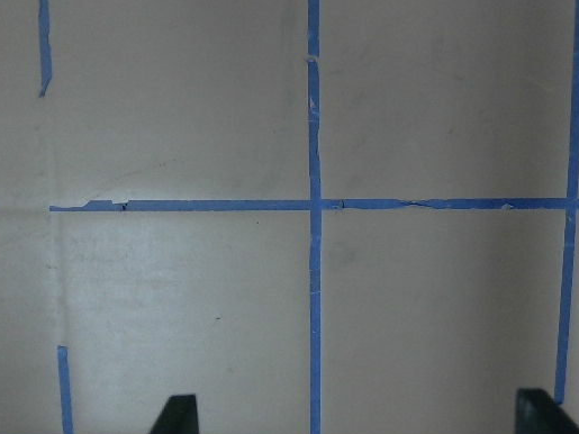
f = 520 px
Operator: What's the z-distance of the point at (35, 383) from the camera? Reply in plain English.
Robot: From where the picture was taken, the point at (35, 383) is about 52.8 cm away.
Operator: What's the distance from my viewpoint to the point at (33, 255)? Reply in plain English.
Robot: In camera coordinates, the point at (33, 255) has a depth of 51.0 cm.
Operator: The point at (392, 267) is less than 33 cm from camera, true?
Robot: No.
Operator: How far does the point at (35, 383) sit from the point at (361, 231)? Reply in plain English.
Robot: The direct distance between the point at (361, 231) and the point at (35, 383) works out to 35.4 cm.
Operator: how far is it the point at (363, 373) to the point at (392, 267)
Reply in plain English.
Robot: The distance separating the point at (363, 373) and the point at (392, 267) is roughly 10.9 cm.
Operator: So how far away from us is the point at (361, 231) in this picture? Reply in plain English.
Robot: The point at (361, 231) lies at roughly 48.8 cm from the camera.
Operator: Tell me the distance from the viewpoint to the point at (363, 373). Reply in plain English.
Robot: The camera depth at the point at (363, 373) is 50.6 cm.
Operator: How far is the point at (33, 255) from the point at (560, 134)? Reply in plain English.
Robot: distance from the point at (33, 255) to the point at (560, 134) is roughly 50.5 cm
